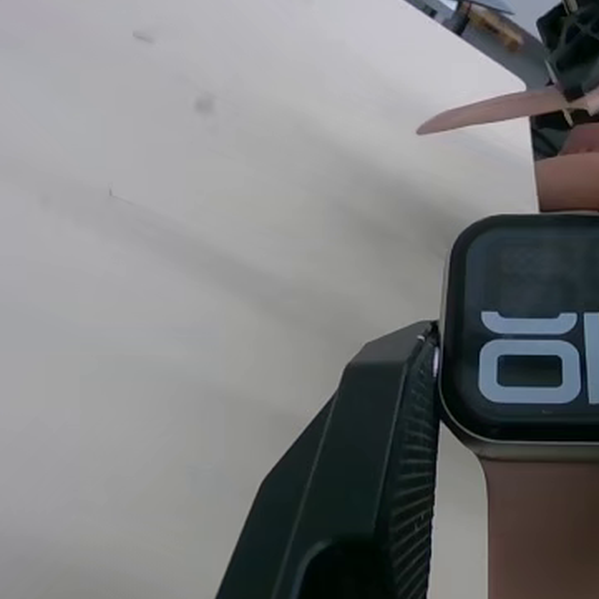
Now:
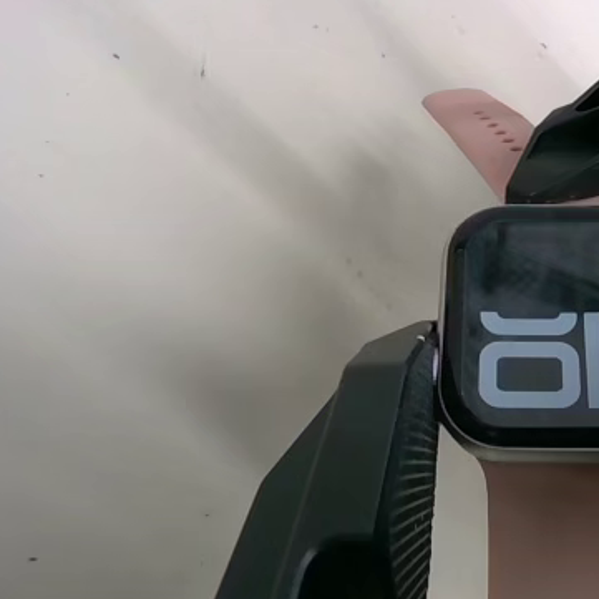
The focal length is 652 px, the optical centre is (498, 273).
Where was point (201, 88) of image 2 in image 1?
[120, 209]
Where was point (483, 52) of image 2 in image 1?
[342, 129]
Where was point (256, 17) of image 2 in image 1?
[147, 149]
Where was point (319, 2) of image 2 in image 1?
[194, 126]
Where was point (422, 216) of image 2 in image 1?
[321, 261]
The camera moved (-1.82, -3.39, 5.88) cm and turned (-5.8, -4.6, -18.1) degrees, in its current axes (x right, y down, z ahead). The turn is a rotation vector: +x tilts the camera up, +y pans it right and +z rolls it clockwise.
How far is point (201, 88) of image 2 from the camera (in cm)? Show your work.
Match in image 1: (120, 209)
Lens distortion: small
Corrected for the turn = (120, 209) rotated by (5.8, 4.6, 18.1) degrees = (226, 41)
Parallax in y = 41 − 88 = -47 px
Pixels from centre = 41 − 273 = -232 px
Depth = (focal length × move down − pixels from centre × move ahead) ÷ parallax = (652 × (-3.39) − (-232) × 5.88) ÷ (-47) = (-2210.28 − (-1364.16)) ÷ (-47) = -846.12 ÷ (-47) = 18.0 cm
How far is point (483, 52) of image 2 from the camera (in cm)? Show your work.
Match in image 1: (342, 129)
Lens distortion: small
Corrected for the turn = (342, 129) rotated by (5.8, 4.6, 18.1) degrees = (455, 27)
Parallax in x = 455 − 483 = -28 px
Pixels from centre = 455 − 498 = -43 px
Depth = (focal length × move right − pixels from centre × move ahead) ÷ parallax = (652 × (-1.82) − (-43) × 5.88) ÷ (-28) = (-1186.64 − (-252.84)) ÷ (-28) = -933.8 ÷ (-28) = 33.4 cm
